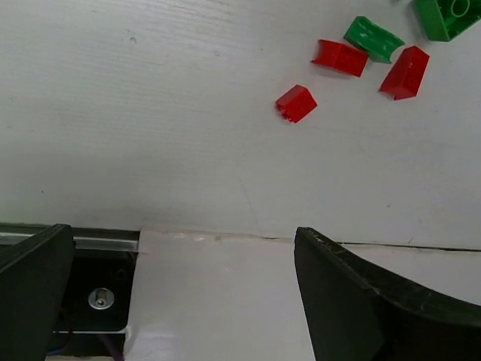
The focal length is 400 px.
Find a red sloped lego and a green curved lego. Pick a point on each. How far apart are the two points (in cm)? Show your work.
Red sloped lego: pixel (403, 81), depth ≈ 27.4 cm
Green curved lego: pixel (364, 34), depth ≈ 26.4 cm
Offset in the image plane ≈ 4.2 cm
Depth offset = 27.4 − 26.4 = 1.0 cm
Total distance = √(offset in the image plane² + depth offset²) = √(4.2² + 1.0²) = 4.3 cm
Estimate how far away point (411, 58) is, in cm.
27.4
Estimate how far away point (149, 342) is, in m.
0.339
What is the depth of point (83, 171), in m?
0.274
